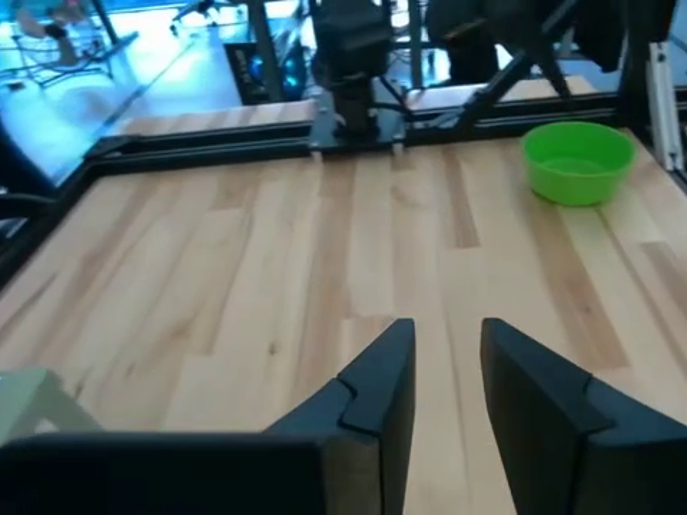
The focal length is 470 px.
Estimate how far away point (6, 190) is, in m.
0.546
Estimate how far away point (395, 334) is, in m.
0.096
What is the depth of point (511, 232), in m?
0.473
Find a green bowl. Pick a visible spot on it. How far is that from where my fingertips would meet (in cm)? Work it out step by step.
Where the fingertips would meet: at (451, 343), depth ≈ 11.0 cm
Green bowl: at (578, 152), depth ≈ 54.3 cm
Ahead = object depth − fingertip depth = 54.3 − 11.0 = 43.3 cm
Right of the fingertips ≈ 19.0 cm
Down from the fingertips ≈ -14.8 cm
Straight-line distance = √(ahead² + right² + down²) = √(43.3² + 19.0² + (-14.8)²) = 49.5 cm
